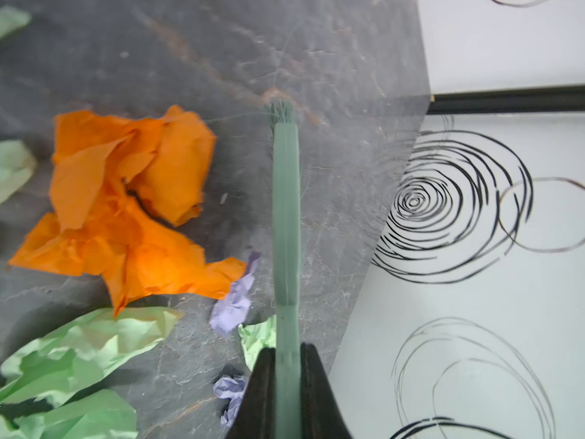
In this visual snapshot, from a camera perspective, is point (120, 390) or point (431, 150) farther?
point (431, 150)

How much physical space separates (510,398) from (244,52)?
19.99 inches

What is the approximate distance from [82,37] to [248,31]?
104 mm

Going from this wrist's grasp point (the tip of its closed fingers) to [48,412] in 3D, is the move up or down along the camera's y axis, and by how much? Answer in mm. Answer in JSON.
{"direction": "down", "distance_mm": 48}

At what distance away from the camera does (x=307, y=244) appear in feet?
0.947

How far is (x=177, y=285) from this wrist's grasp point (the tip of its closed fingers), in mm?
99

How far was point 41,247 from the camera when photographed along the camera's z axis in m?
0.106

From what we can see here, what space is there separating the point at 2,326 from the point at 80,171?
0.085 meters

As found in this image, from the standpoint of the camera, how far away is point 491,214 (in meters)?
0.437

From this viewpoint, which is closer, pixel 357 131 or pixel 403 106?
pixel 357 131

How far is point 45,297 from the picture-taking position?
0.406ft

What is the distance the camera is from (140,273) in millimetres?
149

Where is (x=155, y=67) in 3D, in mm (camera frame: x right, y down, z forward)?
(-79, -82, 139)

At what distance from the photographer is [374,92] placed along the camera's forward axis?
329 millimetres

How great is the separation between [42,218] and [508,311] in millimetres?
534

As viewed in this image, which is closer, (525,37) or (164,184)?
(164,184)

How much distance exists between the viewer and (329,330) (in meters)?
0.381

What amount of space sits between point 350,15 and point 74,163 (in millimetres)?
282

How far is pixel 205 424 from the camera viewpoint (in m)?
0.228

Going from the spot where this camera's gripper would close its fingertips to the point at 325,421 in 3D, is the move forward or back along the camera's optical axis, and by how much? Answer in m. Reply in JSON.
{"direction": "back", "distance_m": 0.034}

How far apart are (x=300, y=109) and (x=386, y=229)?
36.8cm

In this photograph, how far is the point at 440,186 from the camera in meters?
0.501

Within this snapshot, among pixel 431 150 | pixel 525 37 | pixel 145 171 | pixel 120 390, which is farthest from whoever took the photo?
pixel 431 150

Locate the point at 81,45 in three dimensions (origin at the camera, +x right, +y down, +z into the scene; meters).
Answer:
(-0.101, -0.078, 0.114)

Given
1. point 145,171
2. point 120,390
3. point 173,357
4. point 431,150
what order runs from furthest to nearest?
1. point 431,150
2. point 173,357
3. point 120,390
4. point 145,171

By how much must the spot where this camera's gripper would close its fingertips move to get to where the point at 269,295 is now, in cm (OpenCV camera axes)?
(-2.1, 2.4, 16.2)

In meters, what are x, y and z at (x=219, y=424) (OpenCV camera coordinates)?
(-0.073, 0.190, 0.242)
